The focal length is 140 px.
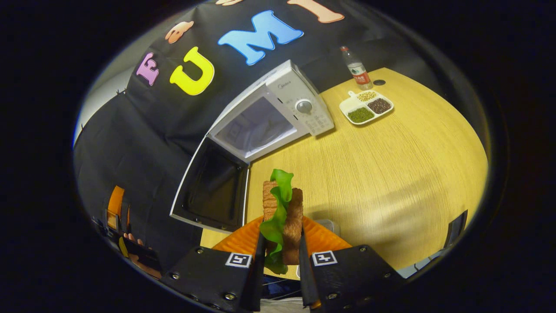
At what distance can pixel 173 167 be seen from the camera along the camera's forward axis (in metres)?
1.036

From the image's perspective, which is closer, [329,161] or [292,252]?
[292,252]

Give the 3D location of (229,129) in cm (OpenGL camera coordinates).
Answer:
(-17.5, 12.0, -45.7)

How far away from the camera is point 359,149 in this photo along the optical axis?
30.8cm

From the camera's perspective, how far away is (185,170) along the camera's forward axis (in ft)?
3.506

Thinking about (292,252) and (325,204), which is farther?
(325,204)

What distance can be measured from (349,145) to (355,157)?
0.047 metres

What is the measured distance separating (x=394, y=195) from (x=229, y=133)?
20.74 inches

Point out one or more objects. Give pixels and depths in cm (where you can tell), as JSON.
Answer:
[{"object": "table", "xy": [391, 165], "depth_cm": 22.8}, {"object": "sandwich", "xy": [282, 217], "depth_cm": 10.9}, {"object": "small pale tray", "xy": [328, 226]}]

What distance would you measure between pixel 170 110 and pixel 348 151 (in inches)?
41.69

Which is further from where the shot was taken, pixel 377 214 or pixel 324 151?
pixel 324 151

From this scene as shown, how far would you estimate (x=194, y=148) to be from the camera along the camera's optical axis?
0.944 metres

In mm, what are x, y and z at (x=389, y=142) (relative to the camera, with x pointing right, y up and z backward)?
(265, 47, -257)

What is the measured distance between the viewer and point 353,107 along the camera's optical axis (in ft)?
1.259

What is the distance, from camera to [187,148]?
3.077ft

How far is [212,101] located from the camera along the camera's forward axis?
0.674 metres

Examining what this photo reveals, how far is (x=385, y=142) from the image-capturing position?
0.863 feet

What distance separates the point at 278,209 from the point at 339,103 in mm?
511
